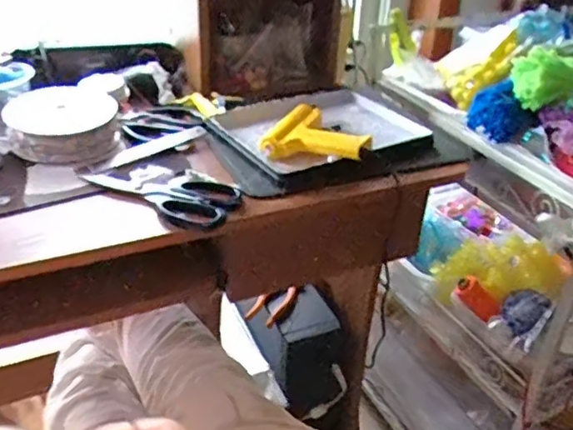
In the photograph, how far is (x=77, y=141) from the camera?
0.685 m

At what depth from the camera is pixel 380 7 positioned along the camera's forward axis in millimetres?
1351

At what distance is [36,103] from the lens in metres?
0.707

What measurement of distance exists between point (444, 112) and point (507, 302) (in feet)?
0.990

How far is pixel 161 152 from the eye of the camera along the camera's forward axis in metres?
0.727

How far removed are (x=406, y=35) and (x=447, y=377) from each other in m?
0.593

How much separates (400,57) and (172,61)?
38.4 cm

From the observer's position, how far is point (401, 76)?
3.167ft

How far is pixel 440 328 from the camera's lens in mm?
1004

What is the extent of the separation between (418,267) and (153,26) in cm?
59.0

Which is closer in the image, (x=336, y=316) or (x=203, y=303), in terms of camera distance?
(x=203, y=303)

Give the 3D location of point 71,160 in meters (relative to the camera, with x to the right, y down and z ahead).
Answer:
(-0.246, -0.062, 0.684)

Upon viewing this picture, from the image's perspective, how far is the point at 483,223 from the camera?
1150mm

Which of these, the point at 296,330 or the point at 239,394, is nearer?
the point at 239,394

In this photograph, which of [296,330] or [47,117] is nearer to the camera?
[47,117]

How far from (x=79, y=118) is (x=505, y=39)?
0.621m

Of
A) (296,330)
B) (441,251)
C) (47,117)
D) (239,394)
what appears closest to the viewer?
(239,394)

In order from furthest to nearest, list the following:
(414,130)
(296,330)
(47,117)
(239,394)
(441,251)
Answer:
1. (441,251)
2. (296,330)
3. (414,130)
4. (47,117)
5. (239,394)

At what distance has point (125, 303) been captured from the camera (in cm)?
67.8

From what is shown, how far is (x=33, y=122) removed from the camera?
2.251ft

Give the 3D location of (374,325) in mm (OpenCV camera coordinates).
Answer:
(135, 170, 923)

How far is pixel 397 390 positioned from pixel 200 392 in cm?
61.5

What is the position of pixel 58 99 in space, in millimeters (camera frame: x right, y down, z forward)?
(-272, -138, 716)
